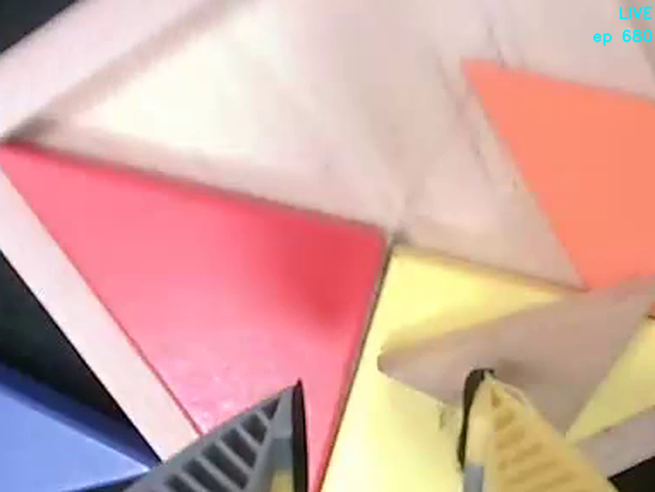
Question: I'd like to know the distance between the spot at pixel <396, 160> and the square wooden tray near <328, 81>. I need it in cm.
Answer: 2

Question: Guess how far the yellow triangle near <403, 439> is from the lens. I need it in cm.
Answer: 15

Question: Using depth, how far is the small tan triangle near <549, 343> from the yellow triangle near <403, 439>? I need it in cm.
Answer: 3

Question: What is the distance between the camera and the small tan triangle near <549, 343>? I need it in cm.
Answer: 14

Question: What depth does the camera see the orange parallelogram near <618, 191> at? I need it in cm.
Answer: 14

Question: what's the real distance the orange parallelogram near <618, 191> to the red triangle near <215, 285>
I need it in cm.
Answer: 7

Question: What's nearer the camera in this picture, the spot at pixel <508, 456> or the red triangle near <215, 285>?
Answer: spot at pixel <508, 456>

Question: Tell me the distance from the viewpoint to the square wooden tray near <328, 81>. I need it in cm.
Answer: 14

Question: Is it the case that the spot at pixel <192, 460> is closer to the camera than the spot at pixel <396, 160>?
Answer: yes

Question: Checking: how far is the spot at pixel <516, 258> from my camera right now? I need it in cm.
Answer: 14

